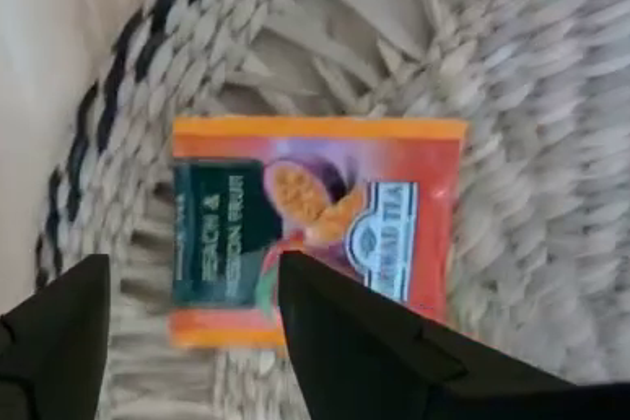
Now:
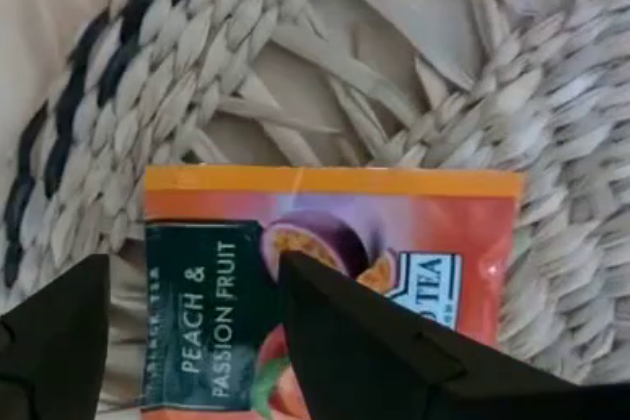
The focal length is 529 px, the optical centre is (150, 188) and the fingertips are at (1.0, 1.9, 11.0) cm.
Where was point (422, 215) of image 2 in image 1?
[387, 153]
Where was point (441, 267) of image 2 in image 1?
[402, 192]
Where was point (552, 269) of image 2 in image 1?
[494, 198]
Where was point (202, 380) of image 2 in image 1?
[218, 283]
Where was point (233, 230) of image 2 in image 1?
[242, 168]
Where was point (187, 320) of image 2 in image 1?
[206, 236]
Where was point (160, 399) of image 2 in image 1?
[185, 300]
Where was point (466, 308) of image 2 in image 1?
[422, 224]
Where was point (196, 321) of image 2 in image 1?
[213, 237]
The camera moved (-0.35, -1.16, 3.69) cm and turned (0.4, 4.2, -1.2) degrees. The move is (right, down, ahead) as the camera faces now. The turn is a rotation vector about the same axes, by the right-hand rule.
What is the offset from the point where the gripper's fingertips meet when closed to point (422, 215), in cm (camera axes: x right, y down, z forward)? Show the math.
Match in image 1: (387, 153)
Lens distortion: small
Corrected for the turn = (387, 153) rotated by (-0.4, -4.2, 1.2) degrees = (342, 162)
Disparity in x = 342 - 422 = -80 px
Pixels from centre = 342 - 150 = 192 px
Depth = (focal length × move right - pixels from centre × move ahead) / disparity = (529 × (-0.35) - 192 × 3.69) / (-80) = (-185.15 - 708.48) / (-80) = -893.63 / (-80) = 11.2 cm
Right of the camera = (x - centre x) × depth / focal length = (422 - 150) × 11.2 / 529 = 5.8 cm
Down from the camera = (y - centre y) × depth / focal length = (215 - 188) × 11.2 / 529 = 0.6 cm
Offset = (right, down, depth) - fingertips = (5.8, 0.6, 11.2) - (1.0, 1.9, 11.0) = (4.8, -1.3, 0.2) cm
Between the fingers? maybe
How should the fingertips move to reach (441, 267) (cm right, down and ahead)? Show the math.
Match in image 1: (402, 192)
Lens distortion: small
Corrected for the turn = (402, 192) rotated by (-0.4, -4.2, 1.2) degrees = (356, 200)
Disparity in x = 356 - 441 = -85 px
Pixels from centre = 356 - 150 = 206 px
Depth = (focal length × move right - pixels from centre × move ahead) / disparity = (529 × (-0.35) - 206 × 3.69) / (-85) = (-185.15 - 760.14) / (-85) = -945.29 / (-85) = 11.1 cm
Right of the camera = (x - centre x) × depth / focal length = (441 - 150) × 11.1 / 529 = 6.1 cm
Down from the camera = (y - centre y) × depth / focal length = (267 - 188) × 11.1 / 529 = 1.7 cm
Offset = (right, down, depth) - fingertips = (6.1, 1.7, 11.1) - (1.0, 1.9, 11.0) = (5.1, -0.2, 0.1) cm
Between the fingers? no
